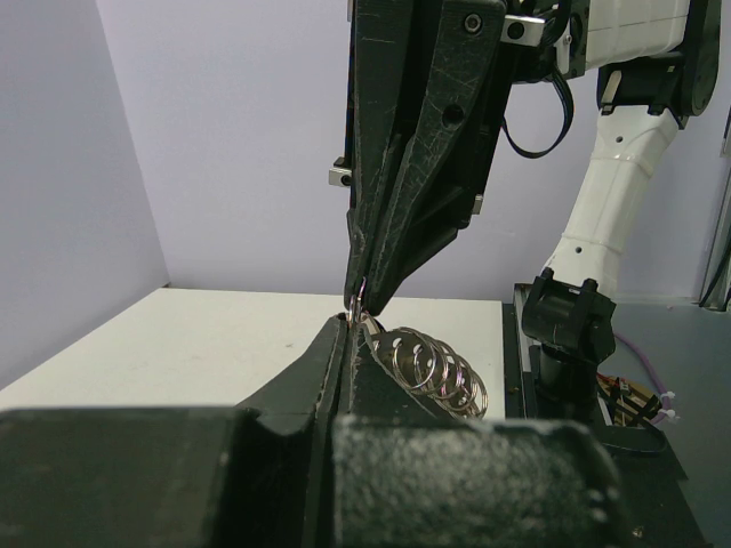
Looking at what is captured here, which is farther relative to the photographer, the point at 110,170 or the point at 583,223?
the point at 110,170

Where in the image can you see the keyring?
[440,368]

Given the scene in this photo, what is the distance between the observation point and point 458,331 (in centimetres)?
69.7

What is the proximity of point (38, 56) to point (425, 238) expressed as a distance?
79.6cm

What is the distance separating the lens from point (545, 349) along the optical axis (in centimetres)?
51.0

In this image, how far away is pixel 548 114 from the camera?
69.1cm

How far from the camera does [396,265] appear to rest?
0.173 m

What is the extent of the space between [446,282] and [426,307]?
0.091 m

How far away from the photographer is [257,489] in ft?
0.141

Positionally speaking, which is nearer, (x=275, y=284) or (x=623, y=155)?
(x=623, y=155)

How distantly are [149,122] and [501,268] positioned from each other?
0.730 meters

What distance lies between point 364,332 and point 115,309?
87.7 cm

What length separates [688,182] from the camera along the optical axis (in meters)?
0.667

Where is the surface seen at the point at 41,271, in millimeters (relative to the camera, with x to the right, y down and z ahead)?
(-516, -13, 713)

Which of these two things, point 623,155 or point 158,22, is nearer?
point 623,155

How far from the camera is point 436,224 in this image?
211mm

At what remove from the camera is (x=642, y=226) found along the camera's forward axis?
0.707 meters

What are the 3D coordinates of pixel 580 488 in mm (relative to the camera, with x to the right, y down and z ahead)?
(15, 14, 30)
